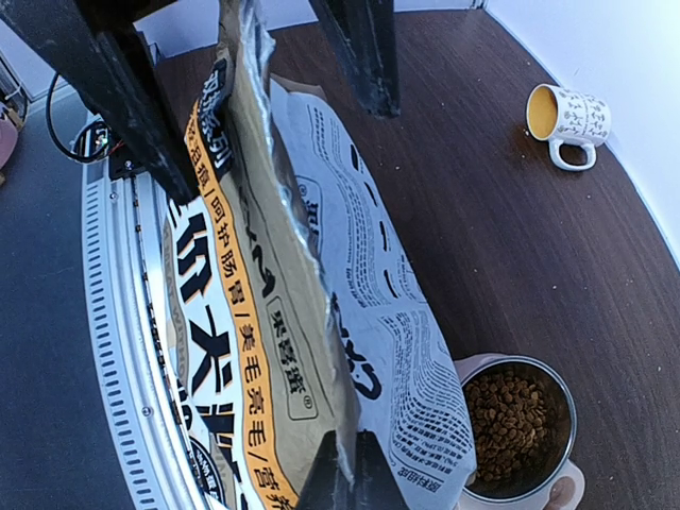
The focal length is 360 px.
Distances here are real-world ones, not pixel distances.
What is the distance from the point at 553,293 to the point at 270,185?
412 mm

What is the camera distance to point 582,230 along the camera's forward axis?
43.5 cm

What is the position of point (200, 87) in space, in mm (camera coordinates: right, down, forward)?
(-226, -257, 492)

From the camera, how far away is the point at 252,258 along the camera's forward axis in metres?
0.121

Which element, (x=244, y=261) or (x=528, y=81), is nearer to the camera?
(x=244, y=261)

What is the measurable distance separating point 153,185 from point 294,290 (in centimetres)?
40.9

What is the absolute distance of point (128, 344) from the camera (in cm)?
33.7

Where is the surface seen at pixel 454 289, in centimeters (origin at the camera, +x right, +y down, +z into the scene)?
(12.1, 4.1, 38.9)

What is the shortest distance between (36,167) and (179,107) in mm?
261

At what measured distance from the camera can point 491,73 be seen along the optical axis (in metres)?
0.551

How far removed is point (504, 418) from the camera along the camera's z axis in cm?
27.6

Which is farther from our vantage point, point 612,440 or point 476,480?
point 612,440

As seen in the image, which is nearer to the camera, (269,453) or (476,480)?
(269,453)

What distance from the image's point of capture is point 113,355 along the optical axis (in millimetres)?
330

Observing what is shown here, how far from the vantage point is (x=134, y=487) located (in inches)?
10.88

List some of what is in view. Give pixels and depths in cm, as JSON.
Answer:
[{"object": "patterned mug", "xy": [565, 118], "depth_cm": 42.1}, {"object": "kibble", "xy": [515, 420], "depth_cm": 27.3}]

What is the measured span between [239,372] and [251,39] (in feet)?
0.377

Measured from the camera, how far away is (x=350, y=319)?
0.450ft
